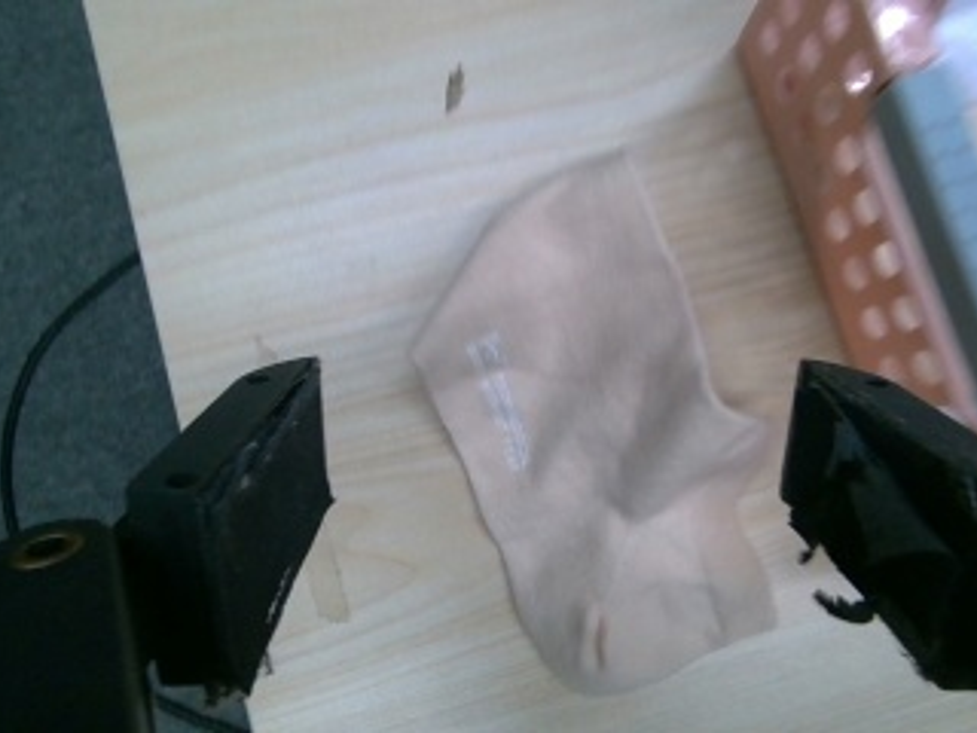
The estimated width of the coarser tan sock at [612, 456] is 7.9 centimetres.
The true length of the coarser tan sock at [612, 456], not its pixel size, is 14.8 centimetres.
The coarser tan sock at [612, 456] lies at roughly 20.6 centimetres from the camera.
